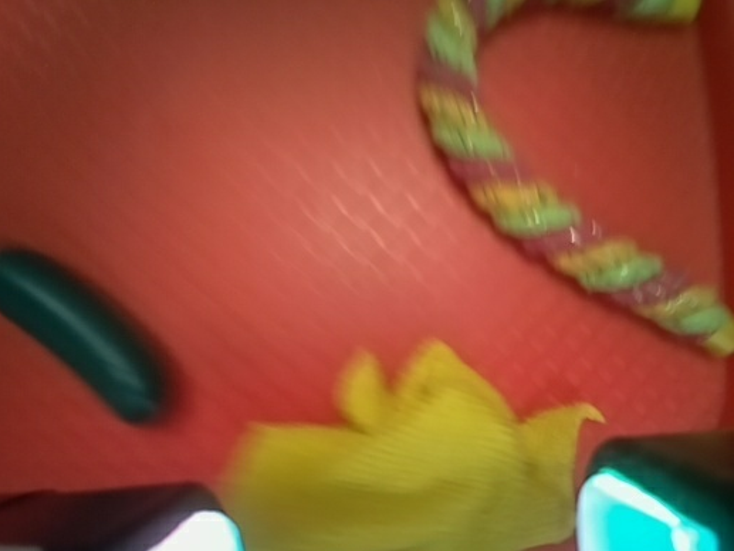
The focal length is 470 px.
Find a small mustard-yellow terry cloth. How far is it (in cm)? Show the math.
Position in the image: (409, 482)
Endpoints: (232, 459), (574, 466)
Size in pixels = √((574 - 232)² + (466 - 459)²) = 342 px
Physical size ≈ 12.5 cm
Distance from the camera = focal length · physical size / size in pixels = 470 · 12.5 / 342 = 17.2 cm
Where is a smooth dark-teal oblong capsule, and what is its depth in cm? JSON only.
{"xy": [77, 340], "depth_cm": 14.9}
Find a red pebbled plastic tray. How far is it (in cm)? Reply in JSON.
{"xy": [240, 169], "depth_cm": 16.8}
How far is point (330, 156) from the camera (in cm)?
17.1
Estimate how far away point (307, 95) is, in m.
0.170
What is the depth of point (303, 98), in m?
0.170
